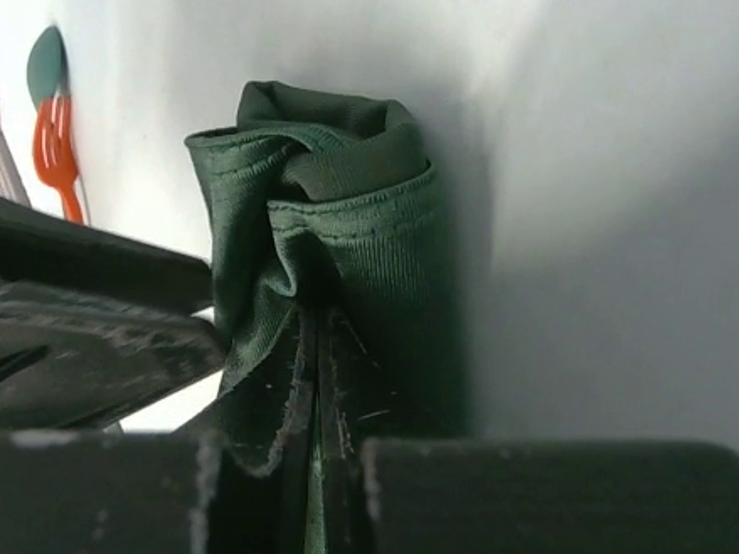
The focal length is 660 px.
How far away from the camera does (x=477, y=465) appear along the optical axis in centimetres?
3.5

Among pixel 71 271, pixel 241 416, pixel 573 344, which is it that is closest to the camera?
pixel 241 416

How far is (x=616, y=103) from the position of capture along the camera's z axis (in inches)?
3.78

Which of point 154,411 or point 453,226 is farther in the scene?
point 154,411

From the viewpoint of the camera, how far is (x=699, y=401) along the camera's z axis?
3.91 inches

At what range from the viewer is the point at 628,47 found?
0.302ft

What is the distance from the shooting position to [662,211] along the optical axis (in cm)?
9.5

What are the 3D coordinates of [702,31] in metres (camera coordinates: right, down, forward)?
(0.042, -0.031, 0.084)

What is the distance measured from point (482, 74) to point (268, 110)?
5.5 centimetres

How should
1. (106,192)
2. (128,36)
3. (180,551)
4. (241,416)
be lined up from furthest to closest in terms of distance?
(106,192), (128,36), (241,416), (180,551)

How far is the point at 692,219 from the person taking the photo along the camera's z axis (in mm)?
92

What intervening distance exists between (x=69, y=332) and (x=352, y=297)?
0.06 m

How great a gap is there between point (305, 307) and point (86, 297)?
0.05 m

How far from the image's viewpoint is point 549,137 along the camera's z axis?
0.11 m

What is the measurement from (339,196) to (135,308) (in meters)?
0.05

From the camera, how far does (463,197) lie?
12.5 cm

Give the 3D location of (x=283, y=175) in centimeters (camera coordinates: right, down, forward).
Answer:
(-1.7, -2.0, 12.9)

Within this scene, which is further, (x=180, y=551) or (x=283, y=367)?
(x=283, y=367)

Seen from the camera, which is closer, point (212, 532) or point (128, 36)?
point (212, 532)

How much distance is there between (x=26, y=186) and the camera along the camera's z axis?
0.49 meters

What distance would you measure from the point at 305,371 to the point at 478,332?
42mm

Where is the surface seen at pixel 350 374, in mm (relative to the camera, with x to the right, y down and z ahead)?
(-3, 14, 103)

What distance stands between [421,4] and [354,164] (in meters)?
0.03
